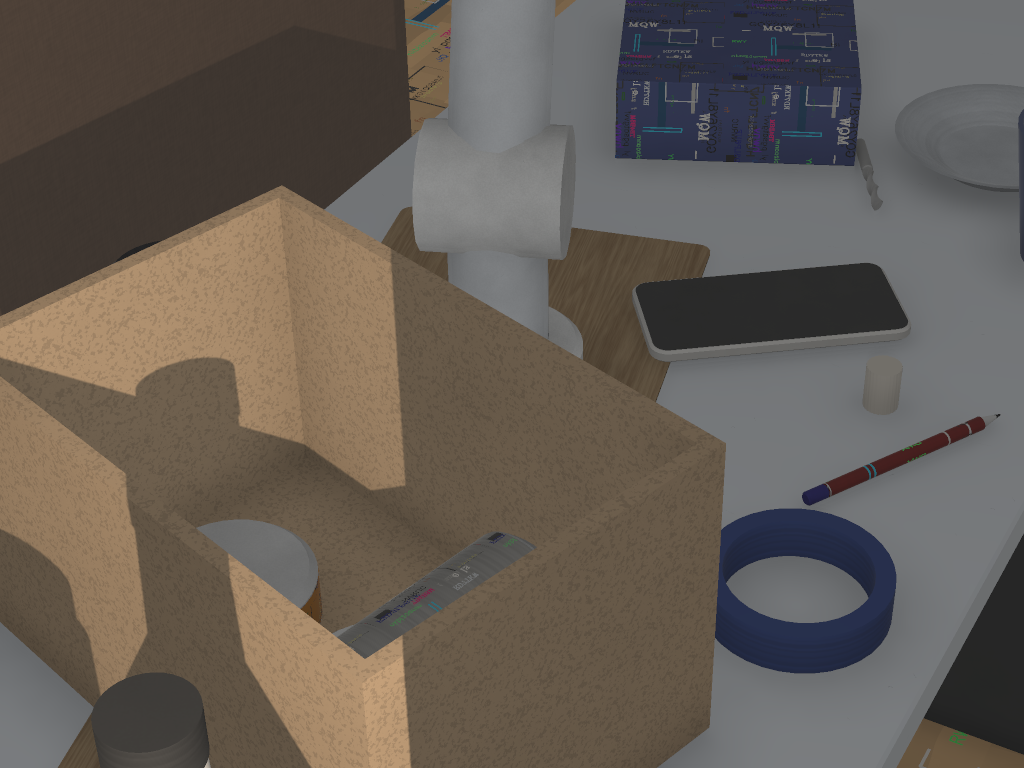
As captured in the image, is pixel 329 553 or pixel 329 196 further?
pixel 329 196

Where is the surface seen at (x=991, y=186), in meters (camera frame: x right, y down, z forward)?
(0.311, -0.128, 1.293)

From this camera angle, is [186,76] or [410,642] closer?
[410,642]

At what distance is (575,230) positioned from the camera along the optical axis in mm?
1293

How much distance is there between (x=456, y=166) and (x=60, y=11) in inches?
25.75

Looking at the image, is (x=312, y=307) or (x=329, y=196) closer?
(x=312, y=307)

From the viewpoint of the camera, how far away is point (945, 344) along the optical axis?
118.6 centimetres

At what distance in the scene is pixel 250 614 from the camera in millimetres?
774

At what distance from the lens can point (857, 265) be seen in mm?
1239

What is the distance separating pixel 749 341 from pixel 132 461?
1.236 ft

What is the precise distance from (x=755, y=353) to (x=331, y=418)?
0.269 m

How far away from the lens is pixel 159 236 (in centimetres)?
178.2

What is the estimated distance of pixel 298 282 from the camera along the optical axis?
1.026 meters

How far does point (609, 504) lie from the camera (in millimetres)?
806

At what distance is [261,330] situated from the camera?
103.6cm

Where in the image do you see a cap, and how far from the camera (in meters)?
(882, 385), 1.120 meters

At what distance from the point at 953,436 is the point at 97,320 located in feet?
1.548

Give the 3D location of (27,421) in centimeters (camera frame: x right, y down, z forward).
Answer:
(-20.9, 1.6, 86.0)
